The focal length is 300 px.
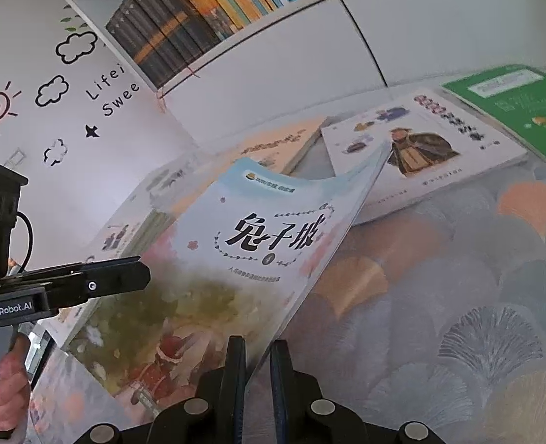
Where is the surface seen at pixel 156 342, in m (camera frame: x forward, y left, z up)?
(0.165, 0.072, -0.073)

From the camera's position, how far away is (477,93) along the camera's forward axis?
0.28m

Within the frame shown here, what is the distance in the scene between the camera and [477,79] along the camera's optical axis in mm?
311

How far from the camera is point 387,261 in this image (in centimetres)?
18.6

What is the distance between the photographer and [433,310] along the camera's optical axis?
143 millimetres

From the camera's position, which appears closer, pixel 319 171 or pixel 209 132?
pixel 319 171

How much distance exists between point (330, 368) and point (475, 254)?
0.11 metres

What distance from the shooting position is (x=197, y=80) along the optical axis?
546 millimetres

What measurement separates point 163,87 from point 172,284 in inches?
21.96

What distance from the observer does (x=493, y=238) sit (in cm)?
15.1

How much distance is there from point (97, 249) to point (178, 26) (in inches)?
18.18

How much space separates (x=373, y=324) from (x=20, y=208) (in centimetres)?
172.5

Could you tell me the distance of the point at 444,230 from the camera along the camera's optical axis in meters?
0.18

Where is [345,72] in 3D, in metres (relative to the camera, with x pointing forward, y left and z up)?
(0.421, -0.113, 0.236)

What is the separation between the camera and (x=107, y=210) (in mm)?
1580

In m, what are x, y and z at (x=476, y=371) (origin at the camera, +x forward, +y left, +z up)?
(0.105, -0.098, -0.065)

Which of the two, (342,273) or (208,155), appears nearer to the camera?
(342,273)

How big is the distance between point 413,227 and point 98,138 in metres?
1.84

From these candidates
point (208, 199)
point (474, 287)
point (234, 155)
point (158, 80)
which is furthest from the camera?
point (158, 80)

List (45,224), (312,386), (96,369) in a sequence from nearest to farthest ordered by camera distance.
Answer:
(312,386) < (96,369) < (45,224)

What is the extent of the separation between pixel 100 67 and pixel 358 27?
1.84 metres

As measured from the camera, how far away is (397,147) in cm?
28.1

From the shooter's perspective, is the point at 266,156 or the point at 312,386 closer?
the point at 312,386
